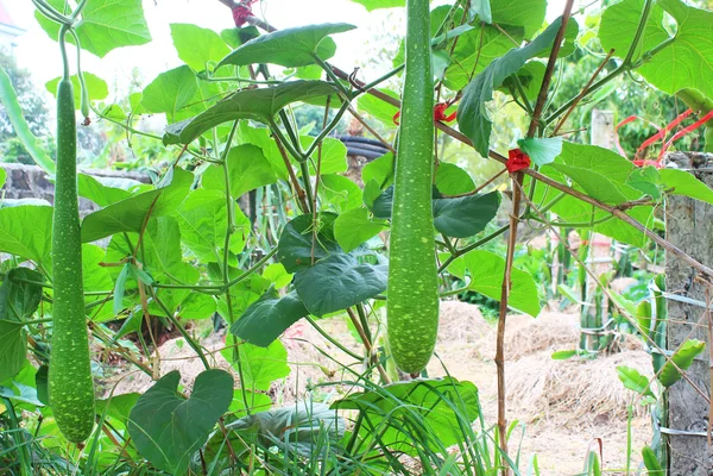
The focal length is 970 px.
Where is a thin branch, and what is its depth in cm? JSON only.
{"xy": [582, 93], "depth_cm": 129.8}
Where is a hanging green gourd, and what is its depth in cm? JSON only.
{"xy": [70, 283], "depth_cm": 124.1}
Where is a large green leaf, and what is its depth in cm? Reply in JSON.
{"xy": [247, 107], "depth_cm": 130.7}
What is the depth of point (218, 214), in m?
1.73
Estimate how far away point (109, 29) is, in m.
1.49
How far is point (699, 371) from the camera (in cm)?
173.6
